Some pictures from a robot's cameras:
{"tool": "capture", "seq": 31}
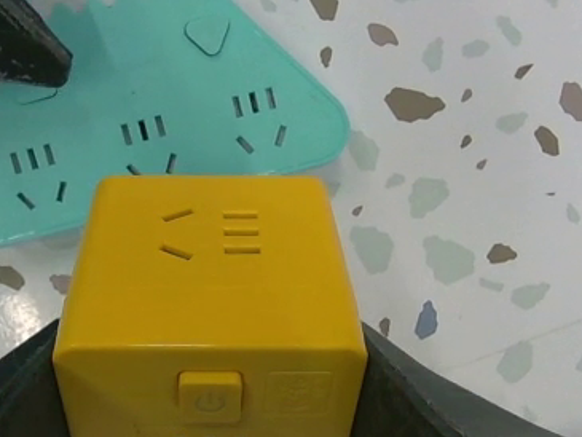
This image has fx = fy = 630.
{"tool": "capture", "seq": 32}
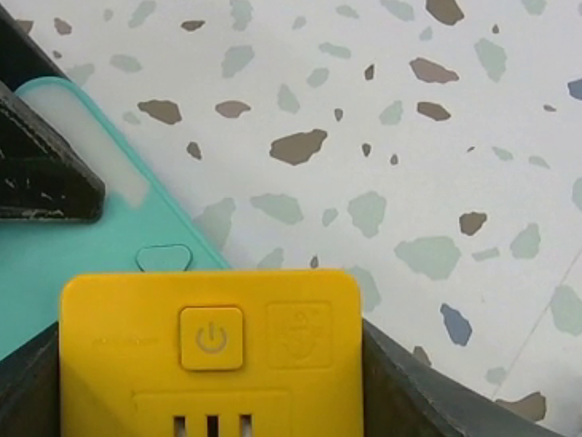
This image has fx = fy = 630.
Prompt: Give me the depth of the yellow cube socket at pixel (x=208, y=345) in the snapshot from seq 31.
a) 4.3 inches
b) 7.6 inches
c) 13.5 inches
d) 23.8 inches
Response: a)

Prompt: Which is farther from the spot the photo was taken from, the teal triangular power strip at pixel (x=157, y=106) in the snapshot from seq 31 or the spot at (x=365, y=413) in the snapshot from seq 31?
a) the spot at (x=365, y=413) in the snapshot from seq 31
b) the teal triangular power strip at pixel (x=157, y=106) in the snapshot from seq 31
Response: b)

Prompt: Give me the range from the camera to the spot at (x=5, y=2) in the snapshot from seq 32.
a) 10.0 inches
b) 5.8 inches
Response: a)

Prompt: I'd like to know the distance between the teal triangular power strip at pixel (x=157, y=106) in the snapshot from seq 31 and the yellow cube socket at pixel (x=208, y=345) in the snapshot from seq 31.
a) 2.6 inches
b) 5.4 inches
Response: b)

